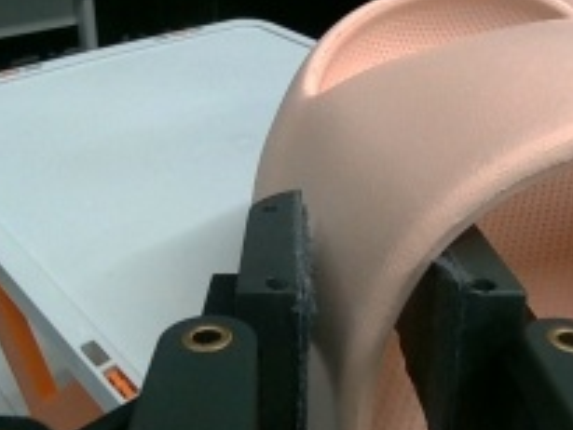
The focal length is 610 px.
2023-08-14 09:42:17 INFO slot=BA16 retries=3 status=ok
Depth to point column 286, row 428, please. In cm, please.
7.8

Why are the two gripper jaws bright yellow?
The gripper jaws aren't bright yellow; they are dark, close to black.

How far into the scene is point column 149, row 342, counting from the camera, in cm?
18.0

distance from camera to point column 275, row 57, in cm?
36.8

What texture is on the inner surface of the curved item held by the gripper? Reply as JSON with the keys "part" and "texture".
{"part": "inner surface", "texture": "small dots"}

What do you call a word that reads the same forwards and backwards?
A palindrome

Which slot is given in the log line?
The slot given is BA16.

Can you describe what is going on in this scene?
A dark two-jawed gripper has its jaws on either side of a curved peach-pink item with a dotted inner surface. Behind it is a pale, flat surface with a rounded corner, and there are some orange parts at the lower left. The background at the top is mostly dark.

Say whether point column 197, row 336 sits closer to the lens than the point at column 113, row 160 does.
yep

